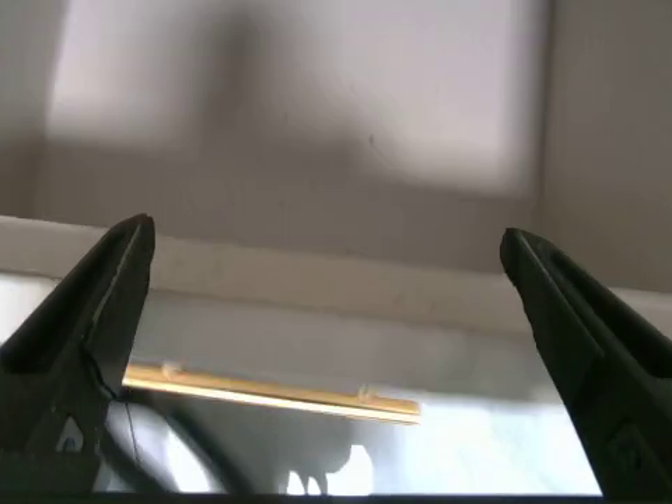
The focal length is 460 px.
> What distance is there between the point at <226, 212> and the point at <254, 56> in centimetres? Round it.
Around 10 cm, point to point.
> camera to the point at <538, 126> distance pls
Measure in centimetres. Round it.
29 cm.
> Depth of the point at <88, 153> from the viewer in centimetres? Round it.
About 27 cm.
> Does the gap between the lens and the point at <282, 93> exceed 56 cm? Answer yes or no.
No
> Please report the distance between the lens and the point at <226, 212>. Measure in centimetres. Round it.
That's 27 cm.
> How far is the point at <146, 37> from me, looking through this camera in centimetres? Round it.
That's 27 cm.
